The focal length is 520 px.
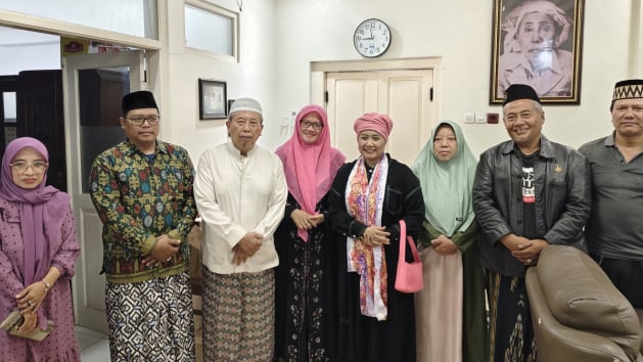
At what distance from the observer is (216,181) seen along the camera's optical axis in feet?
7.75

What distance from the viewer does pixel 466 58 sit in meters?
4.45

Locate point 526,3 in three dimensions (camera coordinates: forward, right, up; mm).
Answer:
(4222, 1688, 1457)

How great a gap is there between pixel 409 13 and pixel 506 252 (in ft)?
9.75

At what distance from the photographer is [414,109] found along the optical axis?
188 inches

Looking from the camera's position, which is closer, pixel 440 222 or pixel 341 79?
pixel 440 222

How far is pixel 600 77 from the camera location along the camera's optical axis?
4101 mm

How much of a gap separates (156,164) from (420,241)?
1.27 metres

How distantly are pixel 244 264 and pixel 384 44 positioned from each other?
9.80 feet

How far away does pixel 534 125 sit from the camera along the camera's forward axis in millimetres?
2222

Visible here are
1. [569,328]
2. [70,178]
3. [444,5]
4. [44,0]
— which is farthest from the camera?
[444,5]

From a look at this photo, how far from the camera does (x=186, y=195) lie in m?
2.38

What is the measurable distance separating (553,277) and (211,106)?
10.0 ft

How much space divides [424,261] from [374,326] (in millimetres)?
391

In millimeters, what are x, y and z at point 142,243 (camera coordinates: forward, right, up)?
(2149, -744, -262)

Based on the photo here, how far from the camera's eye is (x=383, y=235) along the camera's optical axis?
2346mm

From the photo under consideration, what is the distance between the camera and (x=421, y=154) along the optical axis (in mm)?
2535

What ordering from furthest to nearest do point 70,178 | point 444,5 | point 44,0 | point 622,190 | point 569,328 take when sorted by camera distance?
point 444,5, point 70,178, point 44,0, point 622,190, point 569,328

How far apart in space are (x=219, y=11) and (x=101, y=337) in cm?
265

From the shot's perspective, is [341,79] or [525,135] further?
[341,79]

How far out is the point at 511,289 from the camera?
227 cm

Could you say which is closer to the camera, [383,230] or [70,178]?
[383,230]

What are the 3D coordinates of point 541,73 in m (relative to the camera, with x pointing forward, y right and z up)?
(4.24, 1.81, 0.89)
